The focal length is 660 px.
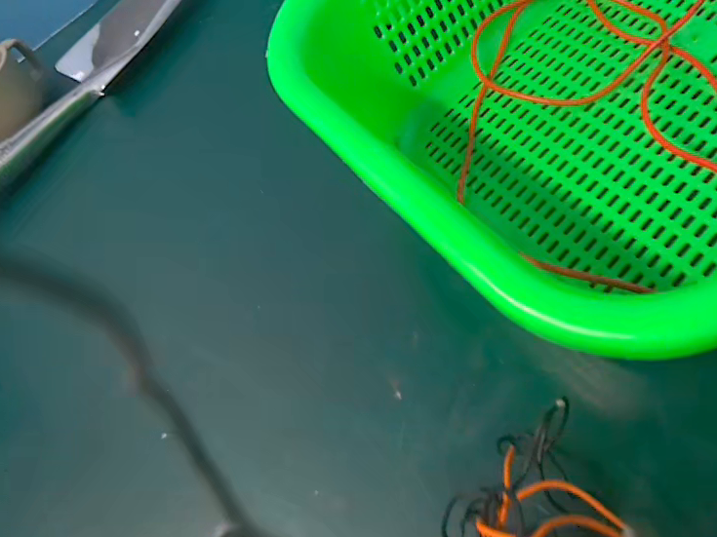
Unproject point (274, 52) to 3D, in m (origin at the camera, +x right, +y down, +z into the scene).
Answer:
(-0.039, -0.099, 0.313)

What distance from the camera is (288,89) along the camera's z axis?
0.293 meters

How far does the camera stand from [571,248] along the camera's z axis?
30.6cm

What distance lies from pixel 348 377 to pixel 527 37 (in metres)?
0.219

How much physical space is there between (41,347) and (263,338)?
0.158 meters

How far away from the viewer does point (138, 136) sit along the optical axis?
0.503 m

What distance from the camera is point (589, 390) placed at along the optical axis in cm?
27.6

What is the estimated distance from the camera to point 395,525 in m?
0.285

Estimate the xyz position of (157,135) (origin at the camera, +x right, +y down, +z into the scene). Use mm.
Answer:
(-146, -94, 493)

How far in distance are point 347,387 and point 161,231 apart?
18.3 centimetres

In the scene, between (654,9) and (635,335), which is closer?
(635,335)

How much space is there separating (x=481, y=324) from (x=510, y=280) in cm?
11.1

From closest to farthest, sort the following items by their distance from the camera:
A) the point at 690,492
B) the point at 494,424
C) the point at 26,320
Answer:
the point at 690,492
the point at 494,424
the point at 26,320

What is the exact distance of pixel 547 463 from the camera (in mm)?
270

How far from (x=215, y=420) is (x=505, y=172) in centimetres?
19.2

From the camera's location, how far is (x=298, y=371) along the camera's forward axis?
0.341m

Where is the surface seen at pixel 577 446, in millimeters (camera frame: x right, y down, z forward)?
(90, 67, 268)

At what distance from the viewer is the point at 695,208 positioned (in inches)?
11.35

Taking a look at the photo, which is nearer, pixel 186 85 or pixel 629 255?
pixel 629 255

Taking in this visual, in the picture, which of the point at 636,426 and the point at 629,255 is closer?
the point at 636,426

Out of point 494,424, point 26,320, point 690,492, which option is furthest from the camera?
point 26,320

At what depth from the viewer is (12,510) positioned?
0.373m

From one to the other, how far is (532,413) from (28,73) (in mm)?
481
